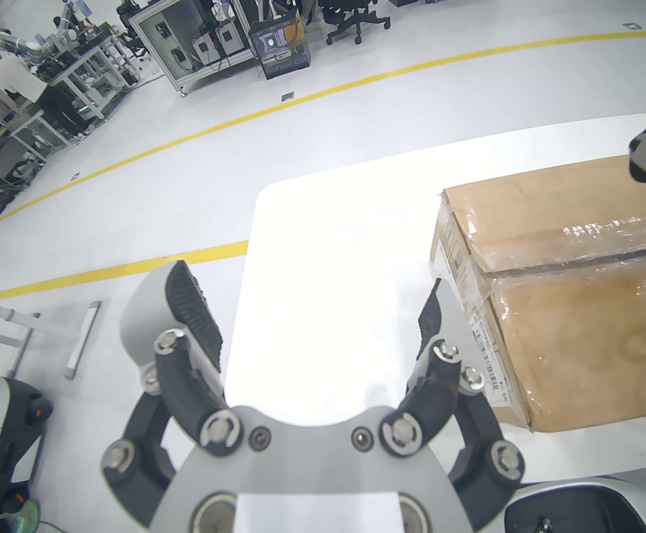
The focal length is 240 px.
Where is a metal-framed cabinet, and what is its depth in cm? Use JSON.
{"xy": [196, 41], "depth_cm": 237.9}
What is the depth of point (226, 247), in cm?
141.3
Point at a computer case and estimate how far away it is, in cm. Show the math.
Pixel: (281, 49)
Edge pixels: (255, 52), (305, 35)
Apparent size = sqrt((305 - 255)^2 + (52 - 35)^2) = 53 px
Real size ≈ 49.0 cm
Distance from the camera = focal length * real size / apparent size = 240 * 49.0 / 53 = 221.9 cm
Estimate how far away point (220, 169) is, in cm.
181.1
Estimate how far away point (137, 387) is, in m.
1.15
